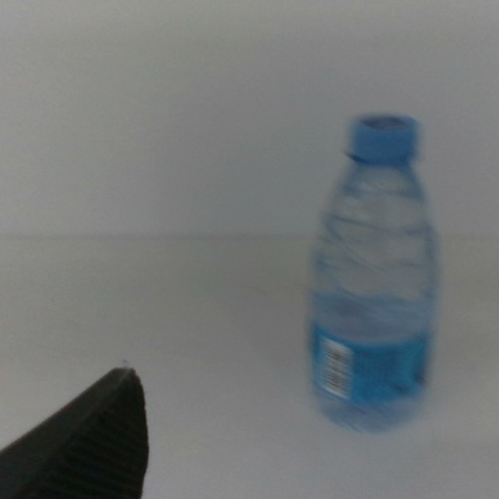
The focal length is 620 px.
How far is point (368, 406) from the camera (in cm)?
32.2
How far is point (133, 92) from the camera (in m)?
0.490
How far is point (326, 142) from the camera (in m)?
0.503
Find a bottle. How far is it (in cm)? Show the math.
Pixel: (374, 255)
Edges: (365, 430), (385, 116)
Size in pixels = √((385 − 365)² + (430 − 116)²) = 315 px
Physical size ≈ 16.2 cm
Distance from the camera = focal length × physical size / size in pixels = 620 × 16.2 / 315 = 31.9 cm
